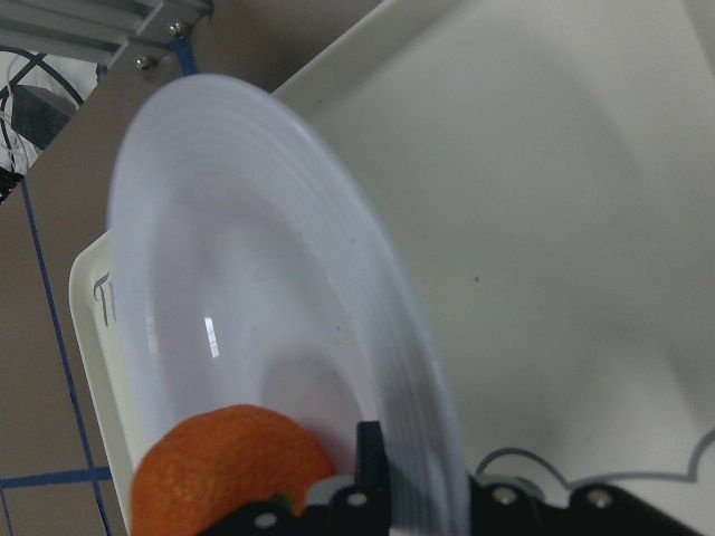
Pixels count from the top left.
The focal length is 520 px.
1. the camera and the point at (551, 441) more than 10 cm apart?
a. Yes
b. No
a
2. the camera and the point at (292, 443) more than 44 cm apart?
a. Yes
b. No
b
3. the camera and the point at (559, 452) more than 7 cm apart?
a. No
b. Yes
b
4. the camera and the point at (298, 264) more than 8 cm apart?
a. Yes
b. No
a
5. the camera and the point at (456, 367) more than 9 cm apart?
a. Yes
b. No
a
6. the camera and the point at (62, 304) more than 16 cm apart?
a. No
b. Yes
b
